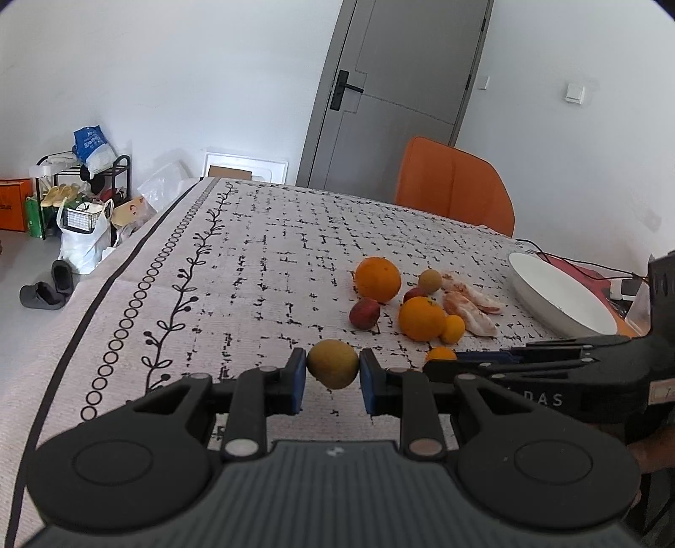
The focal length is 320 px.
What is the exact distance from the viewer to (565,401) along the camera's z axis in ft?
0.338

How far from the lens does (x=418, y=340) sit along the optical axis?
0.248m

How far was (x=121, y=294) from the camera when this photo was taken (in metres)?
0.200

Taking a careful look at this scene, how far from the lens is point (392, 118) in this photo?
1.606 meters

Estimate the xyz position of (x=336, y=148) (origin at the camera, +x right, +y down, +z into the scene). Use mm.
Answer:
(6, -749, 1653)

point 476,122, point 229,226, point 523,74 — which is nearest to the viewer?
point 229,226

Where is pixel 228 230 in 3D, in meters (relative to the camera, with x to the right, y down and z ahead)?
(-0.121, -0.059, 0.340)

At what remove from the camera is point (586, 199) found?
33.76 inches

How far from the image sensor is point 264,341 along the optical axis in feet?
0.681

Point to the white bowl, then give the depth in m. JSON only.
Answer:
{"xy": [561, 295], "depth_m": 0.413}

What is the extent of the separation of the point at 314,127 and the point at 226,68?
0.603 meters

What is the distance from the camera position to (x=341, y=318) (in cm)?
25.4

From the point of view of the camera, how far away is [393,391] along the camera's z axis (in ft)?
0.327

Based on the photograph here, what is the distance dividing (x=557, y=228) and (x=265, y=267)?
47.48 inches

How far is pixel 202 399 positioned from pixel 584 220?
1.270 metres

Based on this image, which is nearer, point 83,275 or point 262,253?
point 262,253

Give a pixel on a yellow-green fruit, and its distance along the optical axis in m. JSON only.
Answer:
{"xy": [332, 363], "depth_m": 0.137}

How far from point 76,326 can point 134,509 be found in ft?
0.630

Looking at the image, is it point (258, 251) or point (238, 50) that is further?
point (238, 50)

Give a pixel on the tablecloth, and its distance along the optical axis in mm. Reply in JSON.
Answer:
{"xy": [262, 270], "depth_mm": 278}
